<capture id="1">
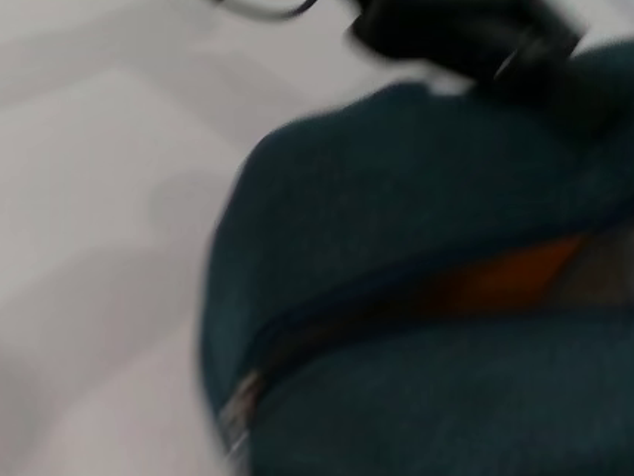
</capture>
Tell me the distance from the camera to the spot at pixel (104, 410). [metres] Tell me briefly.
It's 0.428 meters away.
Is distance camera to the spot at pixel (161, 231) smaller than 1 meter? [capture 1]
Yes.
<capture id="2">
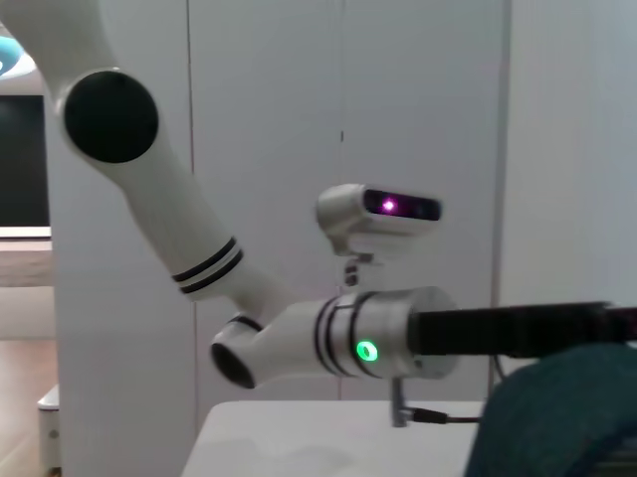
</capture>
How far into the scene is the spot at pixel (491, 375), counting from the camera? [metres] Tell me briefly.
Close to 1.403 meters.
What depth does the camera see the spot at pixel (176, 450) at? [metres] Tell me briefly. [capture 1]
Roughly 0.419 meters from the viewpoint.
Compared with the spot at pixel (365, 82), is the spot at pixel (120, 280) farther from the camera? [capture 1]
No.
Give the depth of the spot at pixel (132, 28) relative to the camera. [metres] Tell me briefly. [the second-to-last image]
Its depth is about 0.658 meters.
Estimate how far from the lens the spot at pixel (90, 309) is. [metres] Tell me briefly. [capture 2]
I'd estimate 1.436 meters.
